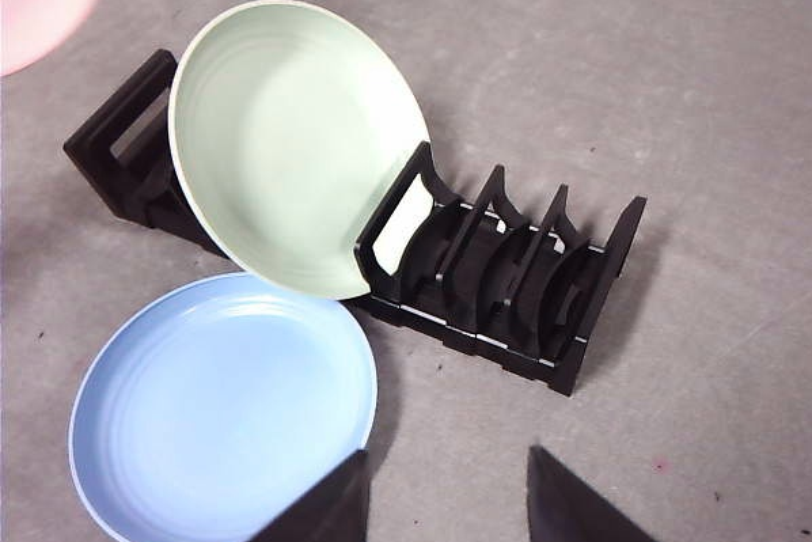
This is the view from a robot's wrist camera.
Depth estimate for the blue plate seen at (223, 410), please. In millimeters, please. A rough figure will do. Answer in a sentence.
Relative to the camera, the blue plate seen at (223, 410) sits at a depth of 418 mm.
gripper has to go left to reach the blue plate seen at (223, 410)? Return a boolean.
true
